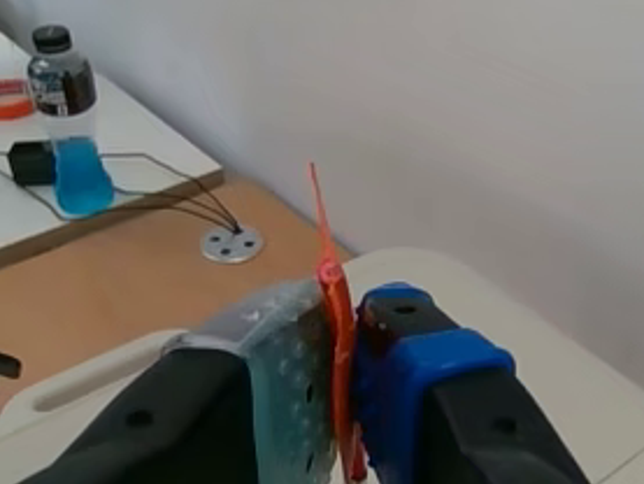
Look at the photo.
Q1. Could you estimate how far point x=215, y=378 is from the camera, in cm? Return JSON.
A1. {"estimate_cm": 9.8}

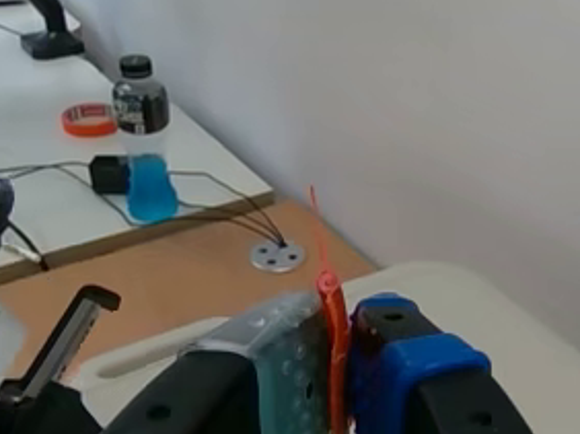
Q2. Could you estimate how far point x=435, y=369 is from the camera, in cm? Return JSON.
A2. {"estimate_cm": 9.9}

